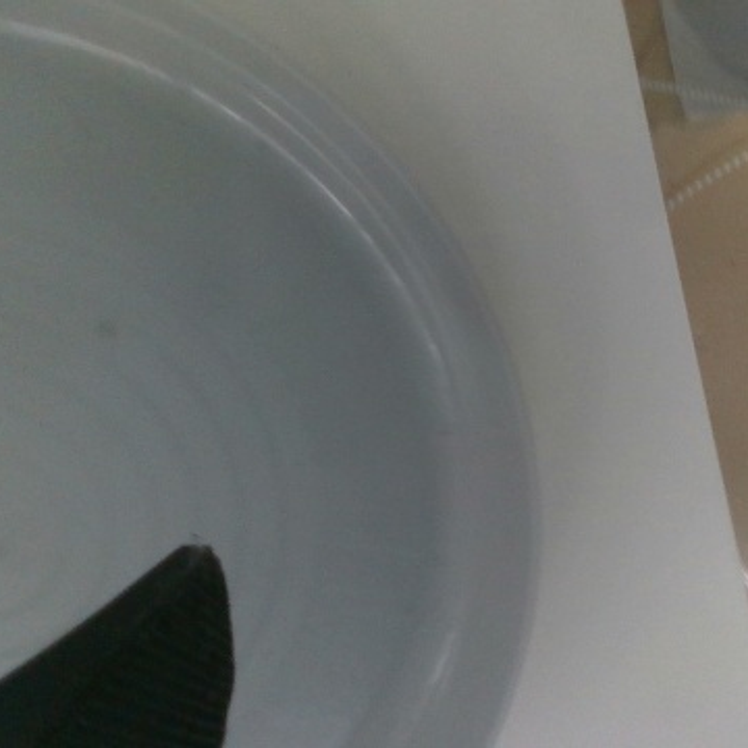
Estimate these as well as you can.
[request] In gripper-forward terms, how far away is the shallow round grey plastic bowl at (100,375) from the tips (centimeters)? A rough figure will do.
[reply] 5
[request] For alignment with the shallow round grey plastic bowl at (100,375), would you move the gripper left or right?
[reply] left
